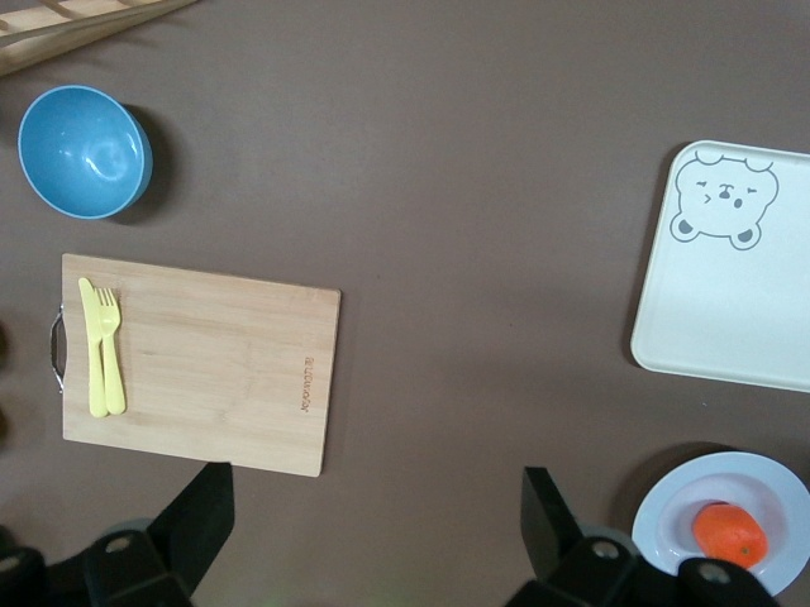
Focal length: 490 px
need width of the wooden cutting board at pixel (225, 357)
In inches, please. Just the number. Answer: 13
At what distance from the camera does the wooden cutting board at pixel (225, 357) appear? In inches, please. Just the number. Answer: 23
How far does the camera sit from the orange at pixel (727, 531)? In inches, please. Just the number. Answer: 23
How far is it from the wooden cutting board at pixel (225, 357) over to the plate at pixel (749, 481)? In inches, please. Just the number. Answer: 26
